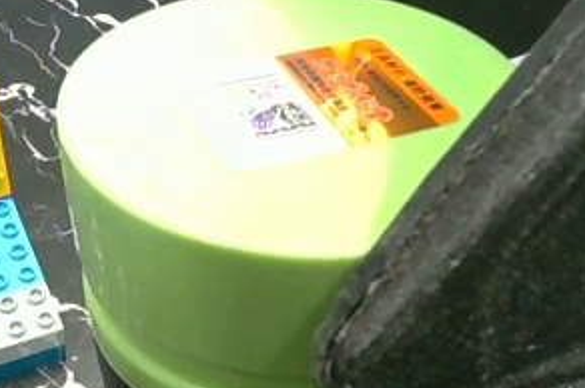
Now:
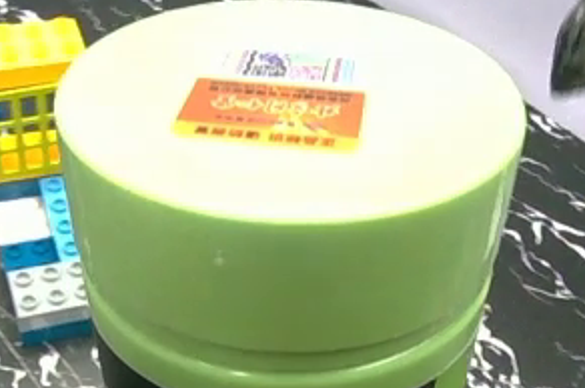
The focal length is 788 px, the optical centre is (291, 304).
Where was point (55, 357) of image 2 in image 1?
out of view
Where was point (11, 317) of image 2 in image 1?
out of view
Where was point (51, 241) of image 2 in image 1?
out of view
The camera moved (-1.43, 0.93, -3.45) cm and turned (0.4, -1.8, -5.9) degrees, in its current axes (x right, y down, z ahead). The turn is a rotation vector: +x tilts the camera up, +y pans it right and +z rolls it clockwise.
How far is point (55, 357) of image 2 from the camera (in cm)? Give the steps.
In image 1: out of view, so can't triangulate
Depth ≈ 48.4 cm
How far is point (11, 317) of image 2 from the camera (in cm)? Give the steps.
In image 1: out of view, so can't triangulate
Depth ≈ 49.0 cm
